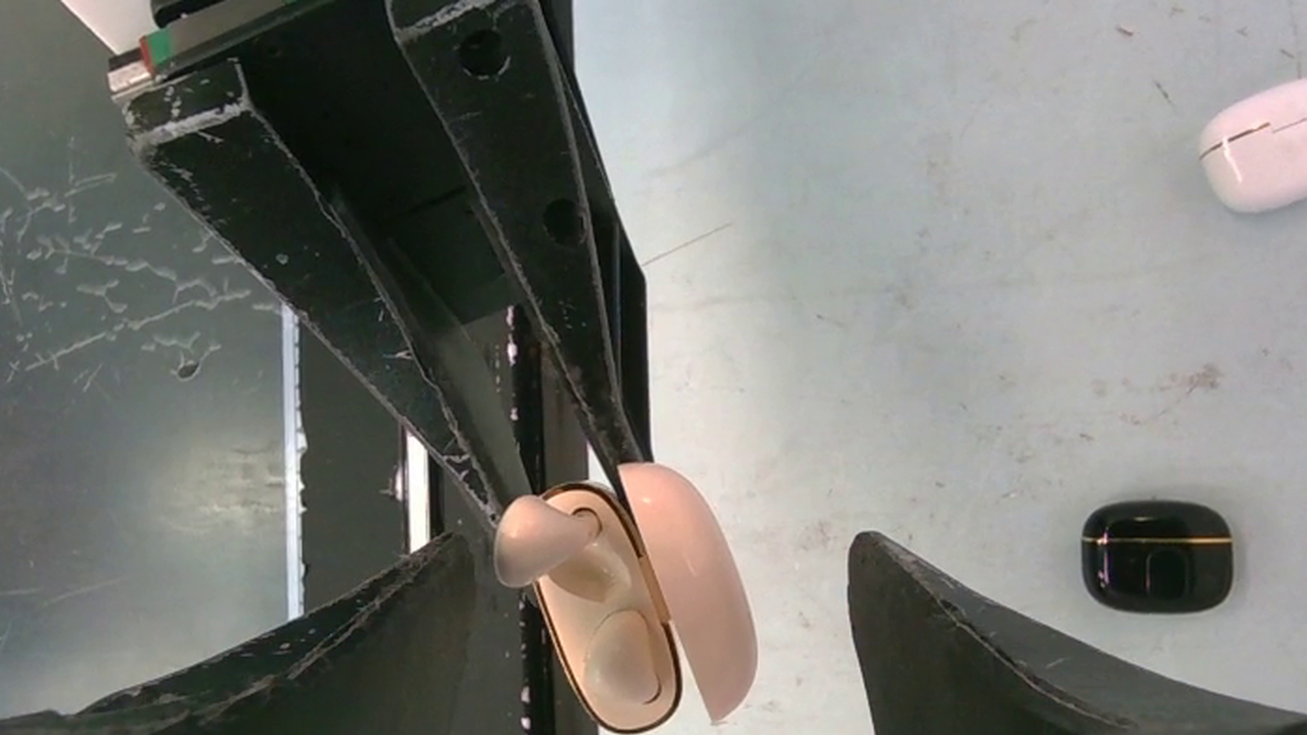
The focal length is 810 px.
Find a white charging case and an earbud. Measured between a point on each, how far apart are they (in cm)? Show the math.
White charging case: at (1287, 145), depth ≈ 30.7 cm
Earbud: at (546, 539), depth ≈ 14.9 cm
Offset across the image ≈ 29.4 cm
Depth offset = 30.7 − 14.9 = 15.8 cm
Distance = √(offset across the image² + depth offset²) = √(29.4² + 15.8²) = 33.4 cm
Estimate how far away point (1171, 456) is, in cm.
33.2
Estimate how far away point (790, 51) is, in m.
0.374
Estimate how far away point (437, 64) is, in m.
0.123
